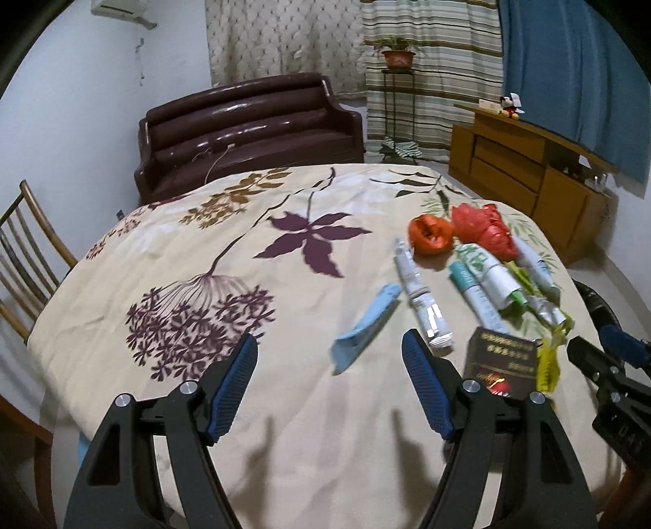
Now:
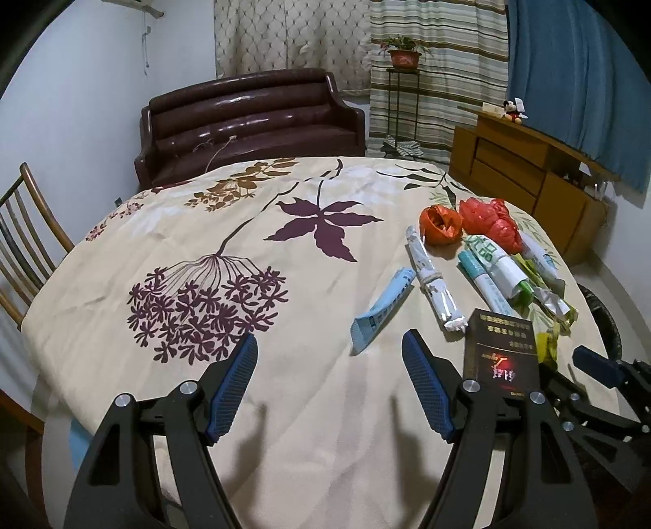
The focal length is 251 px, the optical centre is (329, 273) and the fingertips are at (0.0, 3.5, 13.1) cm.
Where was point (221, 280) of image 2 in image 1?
[211, 300]
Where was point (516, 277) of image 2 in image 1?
[508, 287]
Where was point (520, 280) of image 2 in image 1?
[512, 291]
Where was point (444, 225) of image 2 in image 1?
[432, 235]
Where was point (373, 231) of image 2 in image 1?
[361, 244]
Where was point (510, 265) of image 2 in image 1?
[502, 274]
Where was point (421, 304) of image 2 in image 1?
[408, 319]
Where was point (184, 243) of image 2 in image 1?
[177, 263]
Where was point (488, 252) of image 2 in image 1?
[479, 261]
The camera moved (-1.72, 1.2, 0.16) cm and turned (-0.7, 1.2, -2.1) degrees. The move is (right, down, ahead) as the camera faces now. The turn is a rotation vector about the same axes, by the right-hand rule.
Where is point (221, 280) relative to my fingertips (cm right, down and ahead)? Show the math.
Same point in image 1: (211, 300)
Lens distortion: too large to triangulate
Depth ~ 21.3 cm
Right of the camera ~ -9.8 cm
Down from the camera ~ 0.6 cm
From the fingertips = (right, down, depth) - fingertips = (-9.8, 0.6, 21.3) - (0.0, 3.5, 13.1) = (-9.8, -2.9, 8.2) cm
Would closing now pinch that exact spot? no
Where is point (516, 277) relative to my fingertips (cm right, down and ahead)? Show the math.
Same point in image 1: (508, 287)
Lens distortion: too large to triangulate
Depth ~ 17.4 cm
Right of the camera ~ 16.4 cm
Down from the camera ~ 0.3 cm
From the fingertips = (right, down, depth) - fingertips = (16.4, 0.3, 17.4) - (0.0, 3.5, 13.1) = (16.4, -3.2, 4.3) cm
Would closing now pinch that exact spot? no
